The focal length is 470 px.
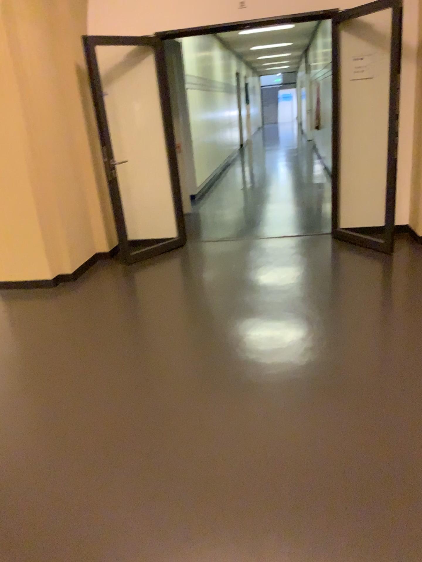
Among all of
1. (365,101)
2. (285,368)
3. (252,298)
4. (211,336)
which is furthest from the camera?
(365,101)

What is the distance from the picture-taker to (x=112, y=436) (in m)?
2.32

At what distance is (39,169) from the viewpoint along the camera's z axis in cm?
417

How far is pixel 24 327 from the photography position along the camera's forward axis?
3.69 metres

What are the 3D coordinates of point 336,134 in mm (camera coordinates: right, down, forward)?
(1293, -1445, 4812)

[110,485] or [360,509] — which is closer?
[360,509]

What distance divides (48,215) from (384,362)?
10.3 ft

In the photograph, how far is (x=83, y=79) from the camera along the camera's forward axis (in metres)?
4.68

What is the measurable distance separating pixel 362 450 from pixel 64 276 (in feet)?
11.2

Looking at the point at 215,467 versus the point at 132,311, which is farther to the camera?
the point at 132,311

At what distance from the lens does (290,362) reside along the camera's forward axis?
111 inches

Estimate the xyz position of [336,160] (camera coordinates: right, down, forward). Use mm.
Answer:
(1313, -1193, 4887)

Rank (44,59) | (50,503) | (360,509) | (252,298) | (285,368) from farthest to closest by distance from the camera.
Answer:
(44,59), (252,298), (285,368), (50,503), (360,509)

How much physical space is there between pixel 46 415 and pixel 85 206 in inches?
113

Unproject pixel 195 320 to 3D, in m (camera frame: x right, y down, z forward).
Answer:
(-0.11, 0.34, 3.50)

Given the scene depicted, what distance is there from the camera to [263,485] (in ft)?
6.32

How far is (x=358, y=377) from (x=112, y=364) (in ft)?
4.92

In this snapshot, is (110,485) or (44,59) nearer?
(110,485)

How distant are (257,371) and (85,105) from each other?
3335 millimetres

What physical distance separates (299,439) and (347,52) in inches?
152

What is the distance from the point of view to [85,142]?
4758 mm

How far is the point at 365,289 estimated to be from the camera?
12.2ft

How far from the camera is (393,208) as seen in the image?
430 cm
